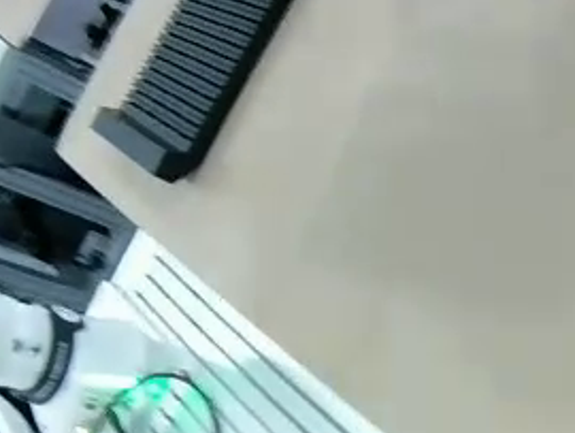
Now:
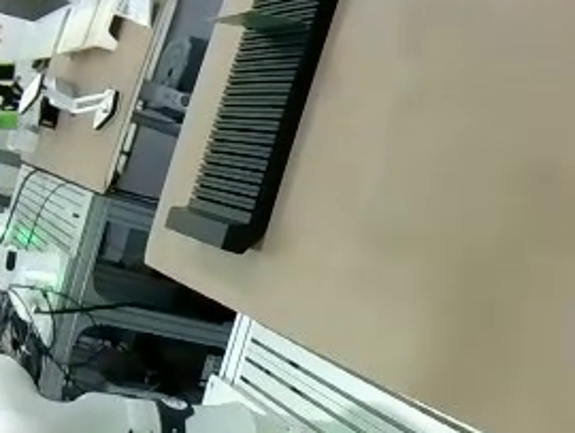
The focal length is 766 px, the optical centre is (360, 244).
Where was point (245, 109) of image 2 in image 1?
[204, 23]
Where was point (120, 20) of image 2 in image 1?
out of view
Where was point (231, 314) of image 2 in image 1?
hidden
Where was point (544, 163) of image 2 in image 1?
[533, 196]
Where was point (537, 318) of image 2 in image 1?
[492, 359]
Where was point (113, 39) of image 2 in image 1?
out of view
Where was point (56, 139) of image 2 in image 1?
out of view
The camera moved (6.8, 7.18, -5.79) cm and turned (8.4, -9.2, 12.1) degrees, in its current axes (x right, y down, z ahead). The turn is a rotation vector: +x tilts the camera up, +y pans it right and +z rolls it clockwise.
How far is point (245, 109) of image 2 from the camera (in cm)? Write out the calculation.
Same point in image 1: (204, 23)
Lens distortion: too large to triangulate
Estimated depth ≈ 94.0 cm
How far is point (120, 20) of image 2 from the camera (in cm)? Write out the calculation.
Same point in image 1: out of view, so can't triangulate
Estimated depth ≈ 207.9 cm
